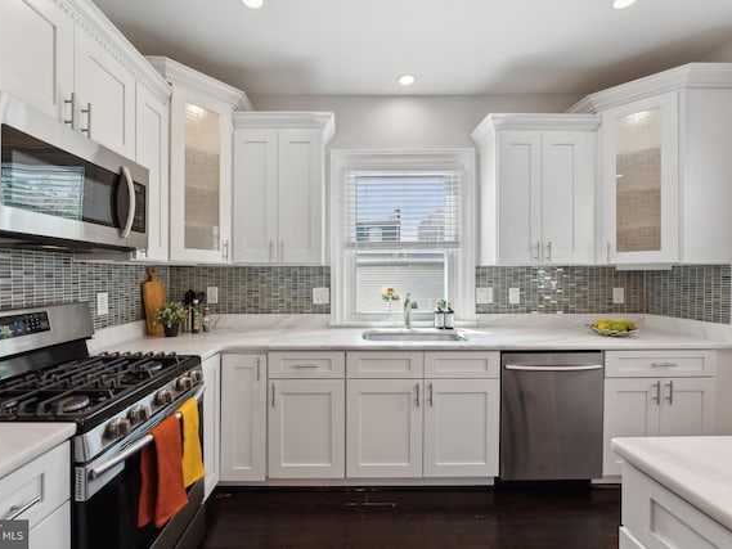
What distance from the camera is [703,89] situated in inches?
99.3

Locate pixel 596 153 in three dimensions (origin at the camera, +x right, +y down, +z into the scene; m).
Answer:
(1.56, -0.82, 2.85)

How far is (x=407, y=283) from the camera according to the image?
3.22 meters

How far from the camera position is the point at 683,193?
99.7 inches

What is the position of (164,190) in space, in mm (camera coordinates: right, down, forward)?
(-1151, -476, 2298)

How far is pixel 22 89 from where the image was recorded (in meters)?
1.30

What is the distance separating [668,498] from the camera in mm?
895

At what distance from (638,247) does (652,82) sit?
1005mm

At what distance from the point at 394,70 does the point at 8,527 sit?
2845 millimetres

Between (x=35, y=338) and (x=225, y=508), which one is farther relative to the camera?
(x=225, y=508)

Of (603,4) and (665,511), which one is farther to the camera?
(603,4)

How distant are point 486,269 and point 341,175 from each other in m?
1.32

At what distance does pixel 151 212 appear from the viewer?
2133 millimetres

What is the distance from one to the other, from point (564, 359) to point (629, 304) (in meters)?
1.14

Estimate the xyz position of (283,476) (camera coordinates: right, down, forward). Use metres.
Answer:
(-0.49, 1.19, 2.41)

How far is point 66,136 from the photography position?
1313 mm

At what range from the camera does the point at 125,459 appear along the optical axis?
129 centimetres

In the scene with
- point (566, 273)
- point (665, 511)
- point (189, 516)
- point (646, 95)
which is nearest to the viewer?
point (665, 511)

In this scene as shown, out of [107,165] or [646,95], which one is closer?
[107,165]

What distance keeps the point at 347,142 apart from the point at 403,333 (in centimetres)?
149

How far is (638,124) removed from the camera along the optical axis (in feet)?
8.77

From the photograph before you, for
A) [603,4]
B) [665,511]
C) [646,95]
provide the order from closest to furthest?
1. [665,511]
2. [603,4]
3. [646,95]

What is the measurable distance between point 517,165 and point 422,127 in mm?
775
